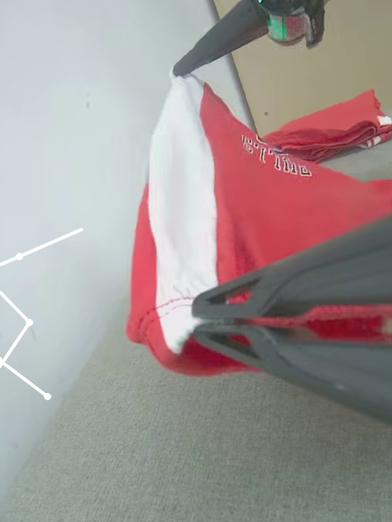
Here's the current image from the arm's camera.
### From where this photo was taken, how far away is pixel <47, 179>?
585 millimetres

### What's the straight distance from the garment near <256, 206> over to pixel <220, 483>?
154 millimetres

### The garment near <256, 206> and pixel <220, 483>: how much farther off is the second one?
39 millimetres

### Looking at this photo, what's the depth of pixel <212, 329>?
94 millimetres

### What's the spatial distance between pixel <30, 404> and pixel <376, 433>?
426 millimetres

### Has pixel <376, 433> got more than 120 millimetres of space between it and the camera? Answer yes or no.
yes

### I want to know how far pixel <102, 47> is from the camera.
767 millimetres

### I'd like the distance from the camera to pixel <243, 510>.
174 millimetres

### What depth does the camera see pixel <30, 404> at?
453 millimetres

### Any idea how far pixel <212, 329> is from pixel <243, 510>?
140 millimetres

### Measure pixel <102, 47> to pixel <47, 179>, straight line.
338 millimetres

